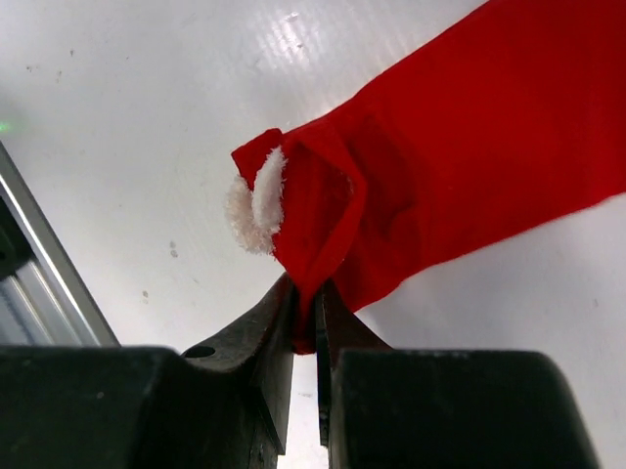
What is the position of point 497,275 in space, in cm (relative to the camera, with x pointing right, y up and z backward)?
(7.2, -1.7, -15.6)

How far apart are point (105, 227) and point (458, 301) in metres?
0.202

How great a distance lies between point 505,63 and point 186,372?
14.1cm

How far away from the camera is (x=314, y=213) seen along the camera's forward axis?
129mm

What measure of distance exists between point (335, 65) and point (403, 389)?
14.9 cm

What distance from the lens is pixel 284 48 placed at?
162 millimetres

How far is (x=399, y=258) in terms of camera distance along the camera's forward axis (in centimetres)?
15.4

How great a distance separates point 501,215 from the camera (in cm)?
14.2

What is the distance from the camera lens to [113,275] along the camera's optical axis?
237 mm

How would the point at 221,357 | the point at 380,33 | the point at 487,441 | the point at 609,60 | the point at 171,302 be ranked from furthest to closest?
1. the point at 171,302
2. the point at 380,33
3. the point at 609,60
4. the point at 221,357
5. the point at 487,441

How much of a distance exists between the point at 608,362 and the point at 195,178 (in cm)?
20.0

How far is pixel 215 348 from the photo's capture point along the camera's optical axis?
0.075m

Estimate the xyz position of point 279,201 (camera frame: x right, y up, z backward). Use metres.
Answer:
(-0.014, 0.010, -0.126)

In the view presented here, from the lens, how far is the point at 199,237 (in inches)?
8.09

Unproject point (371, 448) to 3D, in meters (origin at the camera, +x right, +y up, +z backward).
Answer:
(0.004, -0.016, -0.029)

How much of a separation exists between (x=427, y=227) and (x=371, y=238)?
0.073 feet

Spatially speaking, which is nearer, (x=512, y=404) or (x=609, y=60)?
(x=512, y=404)

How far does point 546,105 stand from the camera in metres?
0.130

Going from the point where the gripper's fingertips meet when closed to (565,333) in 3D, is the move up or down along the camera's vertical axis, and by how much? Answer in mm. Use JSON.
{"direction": "down", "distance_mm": 22}

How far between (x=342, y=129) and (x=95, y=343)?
0.226 metres

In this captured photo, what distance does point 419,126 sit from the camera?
5.57 inches

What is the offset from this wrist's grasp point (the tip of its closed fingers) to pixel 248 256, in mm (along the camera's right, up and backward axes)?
(-32, 6, -48)

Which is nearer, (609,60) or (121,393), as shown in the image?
(121,393)

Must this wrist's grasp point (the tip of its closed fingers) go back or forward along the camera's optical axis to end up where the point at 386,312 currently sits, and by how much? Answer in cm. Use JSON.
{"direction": "forward", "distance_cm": 2.9}

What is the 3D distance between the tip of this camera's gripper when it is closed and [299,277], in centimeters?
2.2

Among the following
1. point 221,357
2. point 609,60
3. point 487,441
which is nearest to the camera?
point 487,441

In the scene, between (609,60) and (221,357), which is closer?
(221,357)
